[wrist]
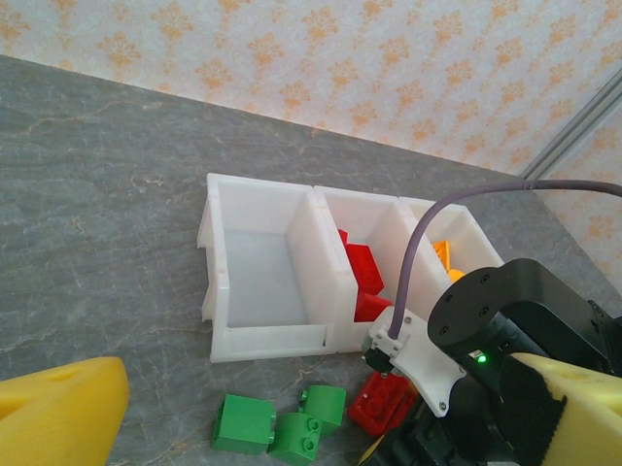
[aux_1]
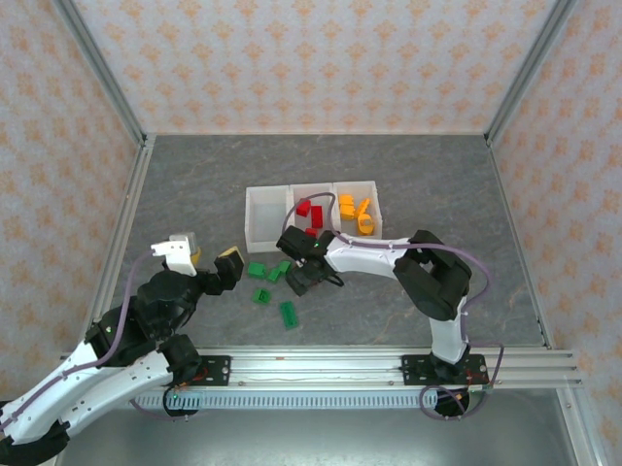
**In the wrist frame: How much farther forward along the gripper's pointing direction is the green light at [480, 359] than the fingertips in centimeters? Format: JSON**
{"result_cm": 8.2}

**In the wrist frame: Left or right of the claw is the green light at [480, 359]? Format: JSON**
{"result": "right"}

